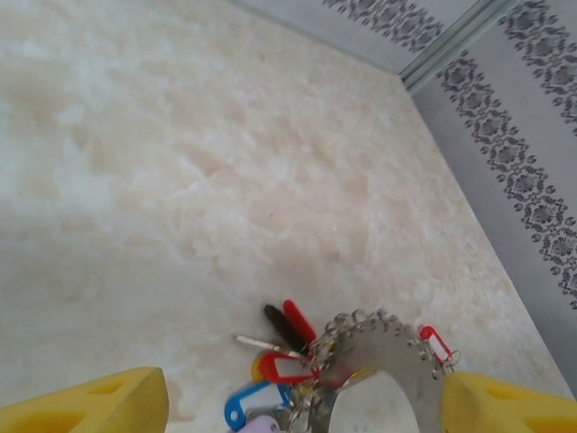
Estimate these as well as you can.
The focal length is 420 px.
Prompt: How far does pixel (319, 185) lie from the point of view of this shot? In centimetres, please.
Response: Approx. 44.5 centimetres

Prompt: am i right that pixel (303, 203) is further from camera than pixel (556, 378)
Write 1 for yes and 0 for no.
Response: 0

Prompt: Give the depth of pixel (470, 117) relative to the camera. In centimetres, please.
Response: Approx. 77.3 centimetres

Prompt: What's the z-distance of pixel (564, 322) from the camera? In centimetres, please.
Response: Approx. 64.9 centimetres

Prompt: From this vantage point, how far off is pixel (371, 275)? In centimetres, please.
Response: Approx. 42.1 centimetres

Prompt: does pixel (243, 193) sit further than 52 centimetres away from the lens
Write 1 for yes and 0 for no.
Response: 0

